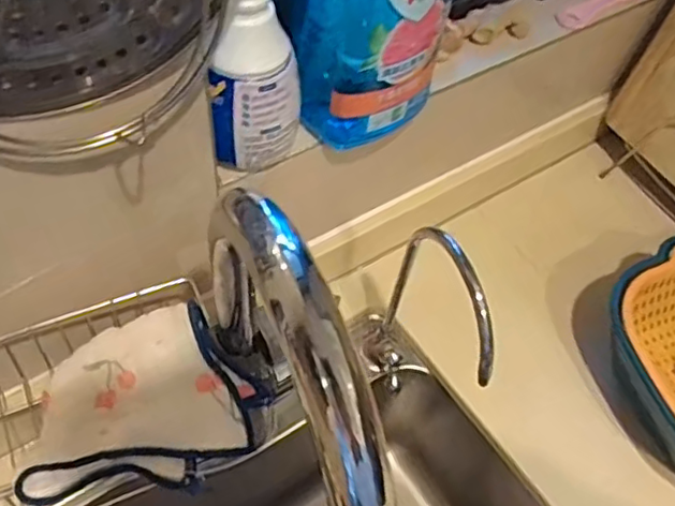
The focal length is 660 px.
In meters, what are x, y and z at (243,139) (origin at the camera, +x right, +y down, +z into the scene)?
(-0.067, -0.081, 0.471)

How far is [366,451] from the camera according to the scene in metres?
0.251

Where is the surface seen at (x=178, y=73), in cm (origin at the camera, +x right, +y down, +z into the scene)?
(-9.4, -10.6, 38.9)

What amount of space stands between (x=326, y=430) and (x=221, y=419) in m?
0.193

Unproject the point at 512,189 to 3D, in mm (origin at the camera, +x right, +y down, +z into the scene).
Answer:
(208, -76, 780)

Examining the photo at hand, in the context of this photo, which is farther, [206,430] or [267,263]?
[206,430]

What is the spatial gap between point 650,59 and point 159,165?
0.578m

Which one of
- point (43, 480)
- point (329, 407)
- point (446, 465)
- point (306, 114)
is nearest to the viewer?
point (329, 407)

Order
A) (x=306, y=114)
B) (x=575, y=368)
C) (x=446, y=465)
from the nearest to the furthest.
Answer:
1. (x=306, y=114)
2. (x=575, y=368)
3. (x=446, y=465)

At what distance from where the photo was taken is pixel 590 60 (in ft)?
2.458

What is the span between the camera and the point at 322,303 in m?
0.259

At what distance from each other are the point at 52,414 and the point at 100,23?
0.260m

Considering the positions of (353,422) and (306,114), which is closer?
(353,422)

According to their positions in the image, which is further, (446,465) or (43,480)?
(446,465)

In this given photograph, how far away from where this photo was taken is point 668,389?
25.19 inches

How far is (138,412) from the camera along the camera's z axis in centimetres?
42.1

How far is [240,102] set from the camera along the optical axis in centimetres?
44.7

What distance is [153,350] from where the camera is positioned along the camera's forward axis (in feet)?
1.512

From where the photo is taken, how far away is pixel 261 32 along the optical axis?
0.432 meters

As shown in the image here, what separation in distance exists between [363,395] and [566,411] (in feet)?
1.403

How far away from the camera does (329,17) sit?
1.491 feet

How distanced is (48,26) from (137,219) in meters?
0.170

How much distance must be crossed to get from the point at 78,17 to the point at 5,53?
39 millimetres
